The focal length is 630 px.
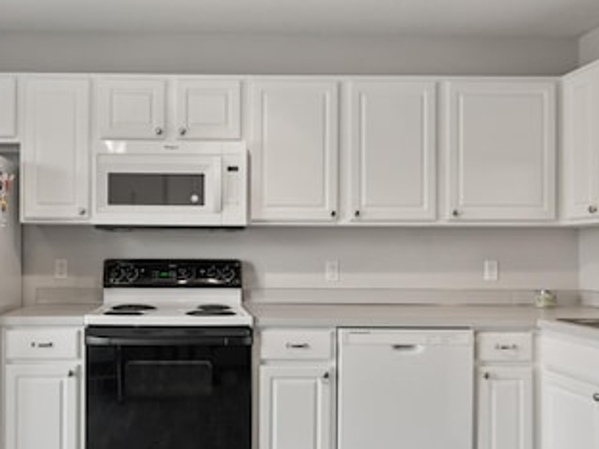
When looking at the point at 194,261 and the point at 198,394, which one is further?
the point at 194,261

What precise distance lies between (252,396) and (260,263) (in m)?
0.89

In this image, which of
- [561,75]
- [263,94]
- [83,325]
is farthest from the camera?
[561,75]

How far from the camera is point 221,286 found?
3423mm

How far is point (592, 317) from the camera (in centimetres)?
322

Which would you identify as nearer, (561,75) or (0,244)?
(0,244)

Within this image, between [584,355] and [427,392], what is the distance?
65 cm

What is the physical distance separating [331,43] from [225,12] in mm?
704

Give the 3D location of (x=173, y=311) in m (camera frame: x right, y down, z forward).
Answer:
(-0.64, 0.44, 3.11)

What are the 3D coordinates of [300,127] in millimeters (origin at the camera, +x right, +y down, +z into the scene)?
(-11, -493, 3307)

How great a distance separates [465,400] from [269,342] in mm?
928

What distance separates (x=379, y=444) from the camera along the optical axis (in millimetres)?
2963

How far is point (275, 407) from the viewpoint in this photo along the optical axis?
290 centimetres

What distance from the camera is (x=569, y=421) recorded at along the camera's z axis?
289 centimetres

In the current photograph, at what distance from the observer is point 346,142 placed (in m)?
3.34

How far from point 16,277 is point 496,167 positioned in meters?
2.57

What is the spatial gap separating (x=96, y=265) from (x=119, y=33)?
4.26ft

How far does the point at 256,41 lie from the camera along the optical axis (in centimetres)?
361

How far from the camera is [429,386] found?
3010 millimetres

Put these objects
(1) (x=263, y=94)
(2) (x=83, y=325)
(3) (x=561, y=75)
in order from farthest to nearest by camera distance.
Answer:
1. (3) (x=561, y=75)
2. (1) (x=263, y=94)
3. (2) (x=83, y=325)

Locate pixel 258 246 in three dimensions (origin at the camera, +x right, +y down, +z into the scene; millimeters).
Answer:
(-243, 125, 3563)

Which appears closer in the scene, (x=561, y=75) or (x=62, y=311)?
(x=62, y=311)

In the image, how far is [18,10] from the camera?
3.05 m
